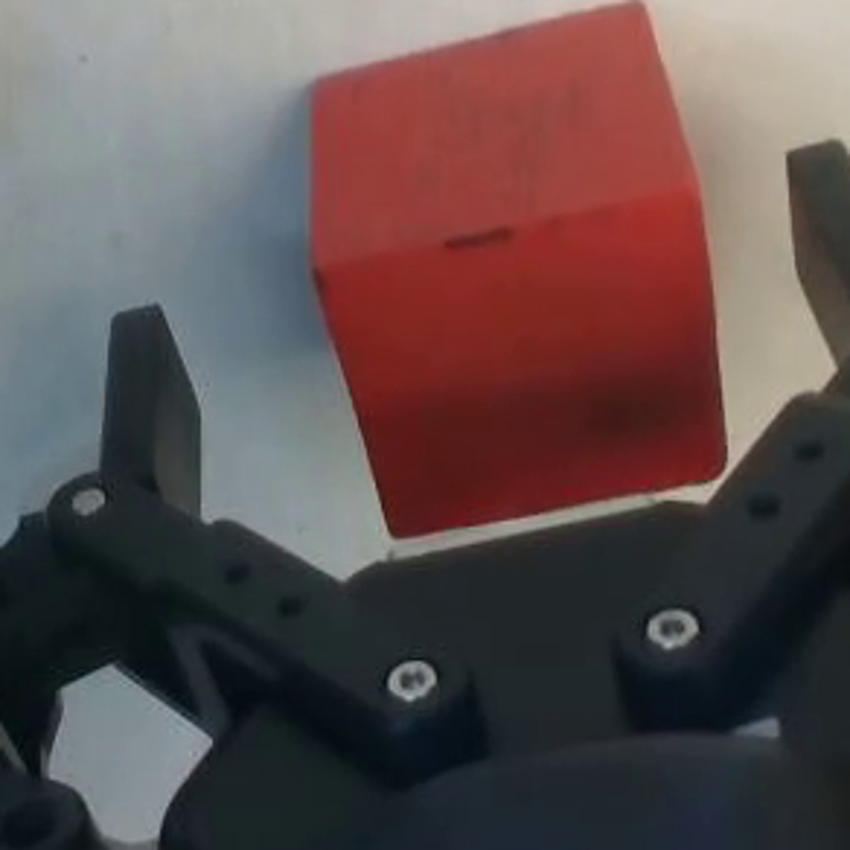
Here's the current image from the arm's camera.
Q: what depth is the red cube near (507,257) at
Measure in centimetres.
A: Depth: 22.1 centimetres.
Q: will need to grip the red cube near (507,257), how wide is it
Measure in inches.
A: Probably around 1.9 inches.
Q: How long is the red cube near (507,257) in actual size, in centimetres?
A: I make the red cube near (507,257) about 6.8 centimetres.
